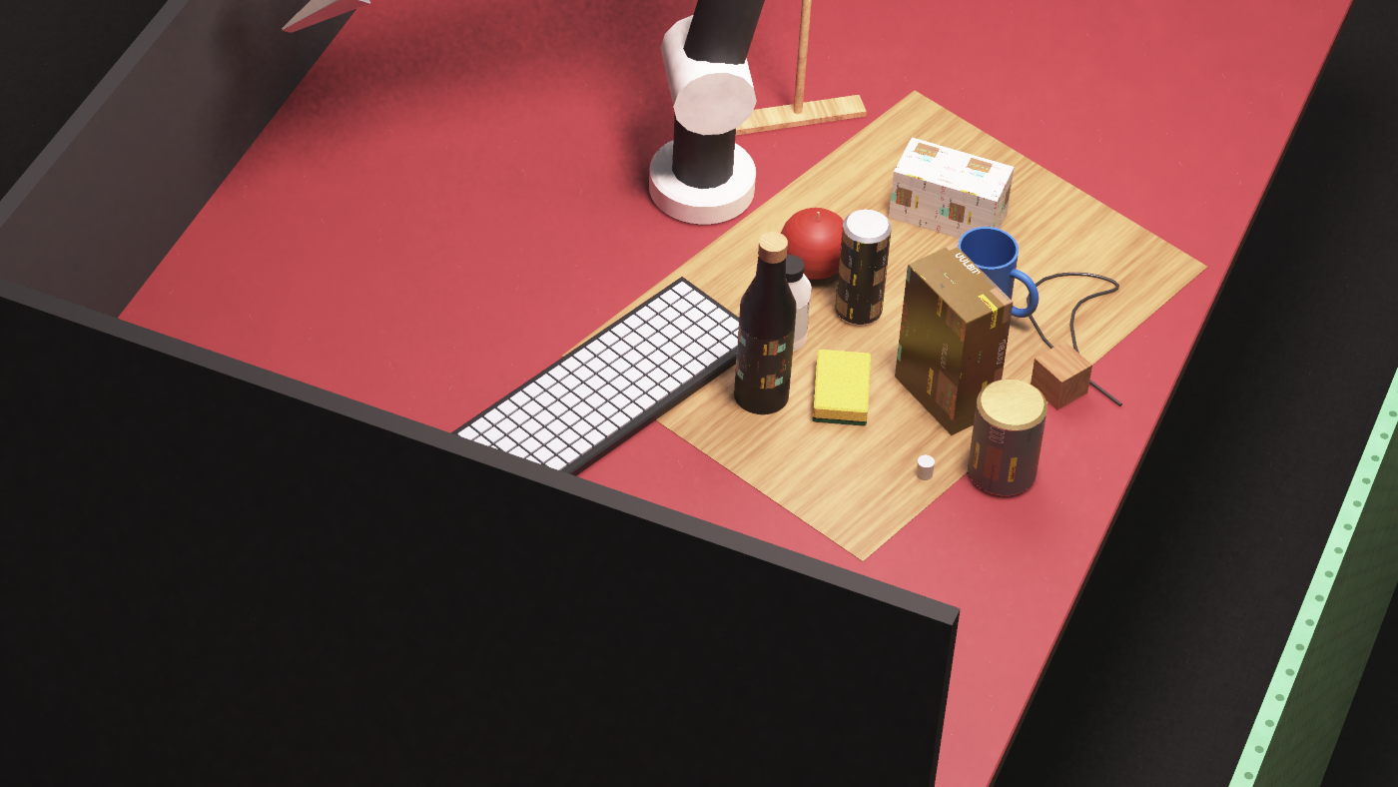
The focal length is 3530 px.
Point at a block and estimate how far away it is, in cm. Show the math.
Pixel: (1061, 375)
Edge pixels: (1042, 354), (1081, 396)
Apparent size = √((1081 - 1042)² + (396 - 354)²) = 57 px
Physical size ≈ 6.4 cm
Depth = focal length · physical size / apparent size = 3530 · 6.4 / 57 = 396.4 cm
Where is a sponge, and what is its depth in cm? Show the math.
Pixel: (842, 388)
Edge pixels: (814, 385), (868, 389)
Apparent size = √((868 - 814)² + (389 - 385)²) = 54 px
Physical size ≈ 5.8 cm
Depth = focal length · physical size / apparent size = 3530 · 5.8 / 54 = 379.1 cm
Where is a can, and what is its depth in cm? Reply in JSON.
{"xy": [863, 267], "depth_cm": 385.4}
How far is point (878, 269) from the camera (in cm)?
386.2
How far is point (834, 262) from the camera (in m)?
3.930
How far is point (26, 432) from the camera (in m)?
3.245
